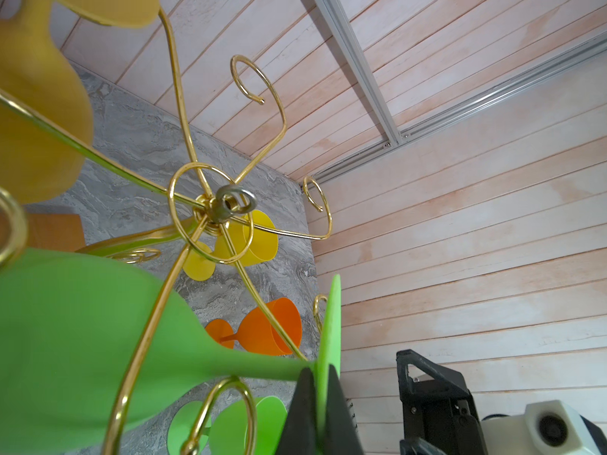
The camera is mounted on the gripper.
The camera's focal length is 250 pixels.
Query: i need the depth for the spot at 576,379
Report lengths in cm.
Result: Estimated at 55.5 centimeters.
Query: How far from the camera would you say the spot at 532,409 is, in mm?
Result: Roughly 190 millimeters.
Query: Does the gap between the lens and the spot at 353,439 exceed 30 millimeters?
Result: yes
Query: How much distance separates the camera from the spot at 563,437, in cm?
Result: Around 17.2 centimeters.
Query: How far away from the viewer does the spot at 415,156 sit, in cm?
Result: Around 79.5 centimeters.
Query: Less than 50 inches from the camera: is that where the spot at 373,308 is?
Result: yes
